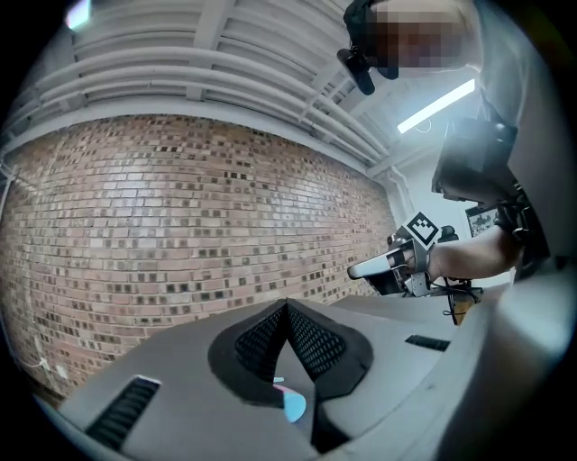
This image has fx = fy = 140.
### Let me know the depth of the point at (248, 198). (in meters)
1.010 m

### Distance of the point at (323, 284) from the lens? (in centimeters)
104.6 cm

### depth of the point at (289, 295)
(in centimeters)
87.6 cm

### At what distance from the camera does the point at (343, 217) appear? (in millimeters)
1550 mm

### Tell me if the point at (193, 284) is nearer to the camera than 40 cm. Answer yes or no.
no

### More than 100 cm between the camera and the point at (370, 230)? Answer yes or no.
yes

